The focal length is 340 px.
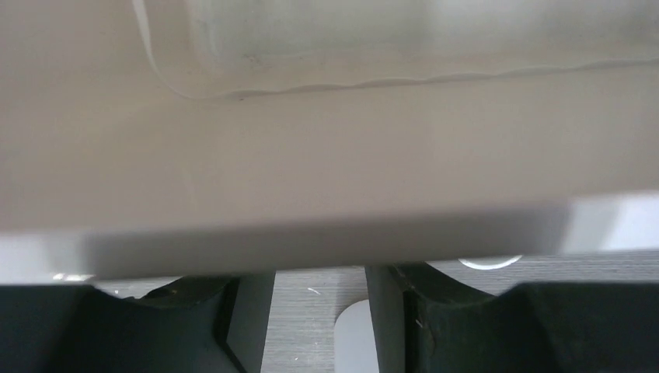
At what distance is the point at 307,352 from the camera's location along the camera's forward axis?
266mm

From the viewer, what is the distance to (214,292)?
7.2 centimetres

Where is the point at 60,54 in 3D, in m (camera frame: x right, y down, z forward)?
(-0.138, -0.071, 0.173)

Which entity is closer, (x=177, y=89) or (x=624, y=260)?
(x=177, y=89)

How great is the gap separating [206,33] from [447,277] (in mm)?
161

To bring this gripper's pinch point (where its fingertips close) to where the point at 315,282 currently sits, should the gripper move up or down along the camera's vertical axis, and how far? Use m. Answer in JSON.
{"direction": "down", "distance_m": 0.047}

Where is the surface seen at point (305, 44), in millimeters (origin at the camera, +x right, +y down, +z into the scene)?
(-10, -75, 173)

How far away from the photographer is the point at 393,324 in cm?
8.4

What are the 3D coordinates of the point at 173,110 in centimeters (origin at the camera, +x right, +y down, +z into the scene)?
(-7.6, -4.0, 16.8)

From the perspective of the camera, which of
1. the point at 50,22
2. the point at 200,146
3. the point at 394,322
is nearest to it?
the point at 394,322

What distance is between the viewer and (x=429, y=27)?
0.554 feet

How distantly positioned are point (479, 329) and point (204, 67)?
178mm

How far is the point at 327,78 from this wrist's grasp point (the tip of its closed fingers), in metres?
0.083

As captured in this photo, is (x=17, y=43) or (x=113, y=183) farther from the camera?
(x=17, y=43)

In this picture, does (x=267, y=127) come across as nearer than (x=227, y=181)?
No

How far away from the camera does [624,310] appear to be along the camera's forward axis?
3.2 centimetres

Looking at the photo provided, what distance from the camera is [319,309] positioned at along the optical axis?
9.77 inches

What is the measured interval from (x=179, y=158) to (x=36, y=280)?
52 mm

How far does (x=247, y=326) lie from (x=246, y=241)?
27 millimetres

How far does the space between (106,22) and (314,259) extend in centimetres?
17.2

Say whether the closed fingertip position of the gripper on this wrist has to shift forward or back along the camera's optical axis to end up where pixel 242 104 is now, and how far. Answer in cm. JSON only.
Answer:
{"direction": "forward", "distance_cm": 2.0}

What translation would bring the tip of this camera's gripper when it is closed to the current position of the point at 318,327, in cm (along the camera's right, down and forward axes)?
(-0.2, 8.6, 10.6)

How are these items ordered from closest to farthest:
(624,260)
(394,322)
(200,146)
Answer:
1. (394,322)
2. (200,146)
3. (624,260)

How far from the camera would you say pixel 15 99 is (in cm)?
17.6

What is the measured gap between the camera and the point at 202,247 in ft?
0.263

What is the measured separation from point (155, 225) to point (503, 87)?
159 millimetres

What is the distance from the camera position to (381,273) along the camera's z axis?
0.323 ft
